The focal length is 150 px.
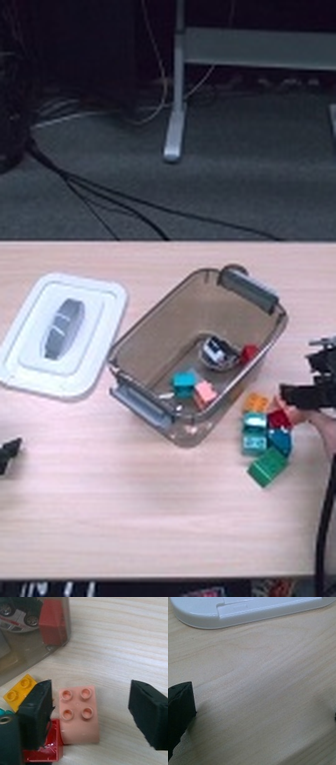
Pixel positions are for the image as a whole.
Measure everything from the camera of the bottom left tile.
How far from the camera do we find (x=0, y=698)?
0.157 meters

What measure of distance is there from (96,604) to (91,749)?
0.164m

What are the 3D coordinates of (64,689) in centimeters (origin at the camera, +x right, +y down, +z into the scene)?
(-1.7, 0.8, 13.1)

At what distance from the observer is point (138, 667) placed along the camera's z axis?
0.516ft

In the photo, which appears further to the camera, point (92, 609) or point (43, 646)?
point (92, 609)

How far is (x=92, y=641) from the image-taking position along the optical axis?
17.0 cm

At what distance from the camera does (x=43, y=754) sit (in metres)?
0.116

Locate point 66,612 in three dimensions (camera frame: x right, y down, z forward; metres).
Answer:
(-0.015, -0.060, 0.132)

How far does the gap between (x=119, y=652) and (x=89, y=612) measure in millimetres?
64

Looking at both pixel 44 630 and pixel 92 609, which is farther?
pixel 92 609

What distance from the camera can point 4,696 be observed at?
13.6 centimetres

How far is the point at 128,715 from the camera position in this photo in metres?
0.143

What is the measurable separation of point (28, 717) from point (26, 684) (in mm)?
78

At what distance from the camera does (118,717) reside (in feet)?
0.469

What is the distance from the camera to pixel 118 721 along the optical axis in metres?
0.142

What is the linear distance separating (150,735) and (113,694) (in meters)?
0.074

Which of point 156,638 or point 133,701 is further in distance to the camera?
point 156,638

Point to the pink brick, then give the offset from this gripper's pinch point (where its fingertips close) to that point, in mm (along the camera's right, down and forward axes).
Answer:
(78, 714), offset (-9, 21, 13)
